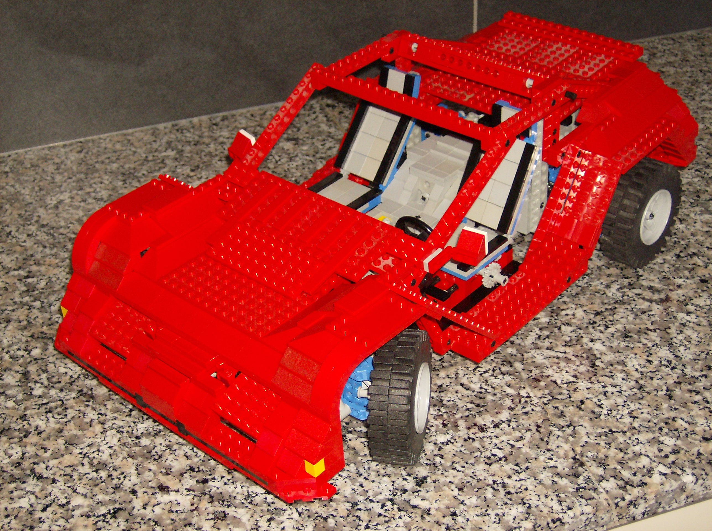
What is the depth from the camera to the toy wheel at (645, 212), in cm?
88.7
